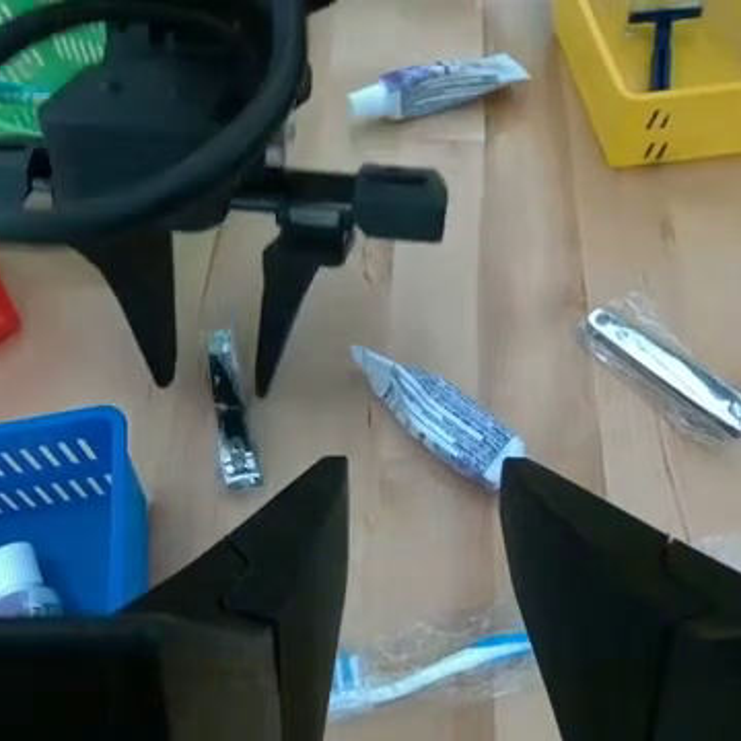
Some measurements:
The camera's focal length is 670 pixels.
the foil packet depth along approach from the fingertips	0.17m
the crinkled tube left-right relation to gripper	right
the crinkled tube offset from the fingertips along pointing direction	0.15m
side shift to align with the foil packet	0.12m to the right
